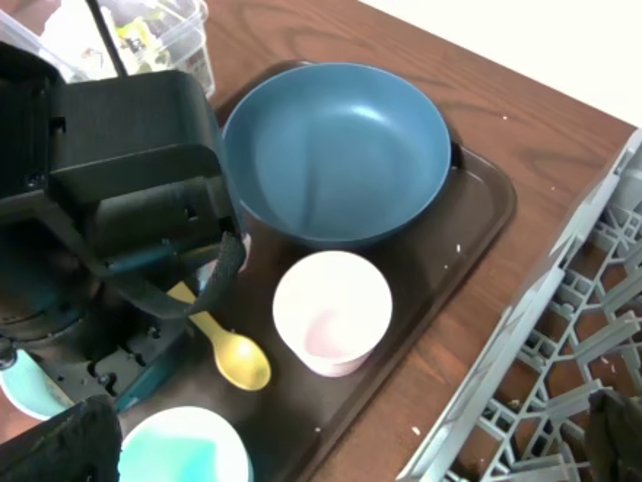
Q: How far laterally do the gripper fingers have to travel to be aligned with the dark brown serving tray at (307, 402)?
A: Left 28 millimeters
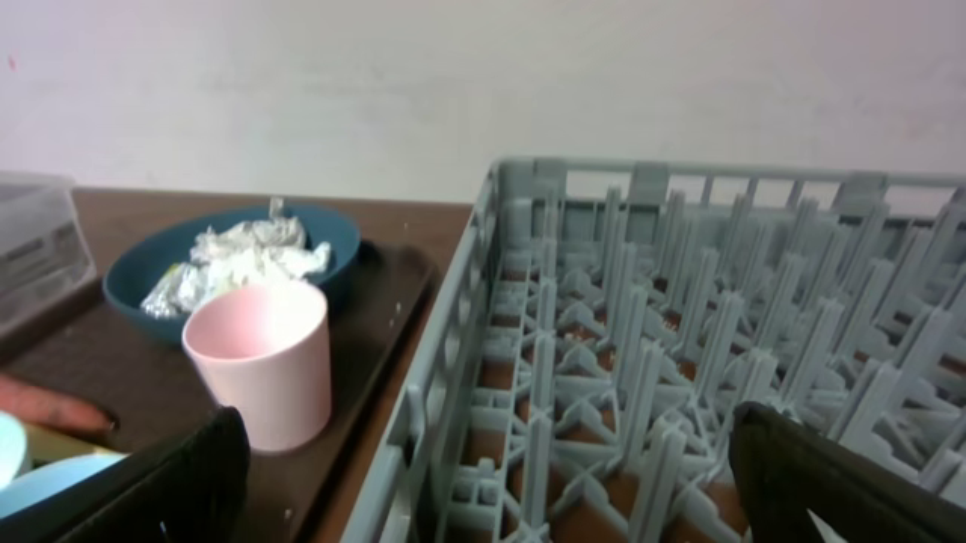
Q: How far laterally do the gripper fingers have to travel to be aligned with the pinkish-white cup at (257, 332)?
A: Left 139 millimeters
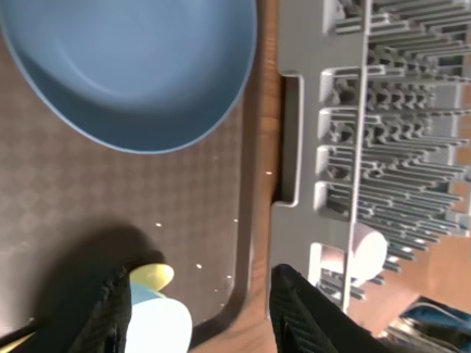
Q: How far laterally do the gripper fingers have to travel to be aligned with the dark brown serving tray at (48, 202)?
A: Left 109 millimeters
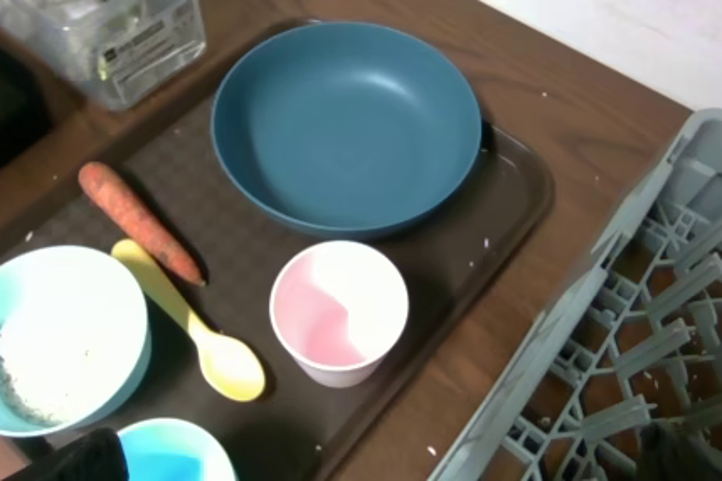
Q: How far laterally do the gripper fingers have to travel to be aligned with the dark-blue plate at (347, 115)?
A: Left 22 millimeters
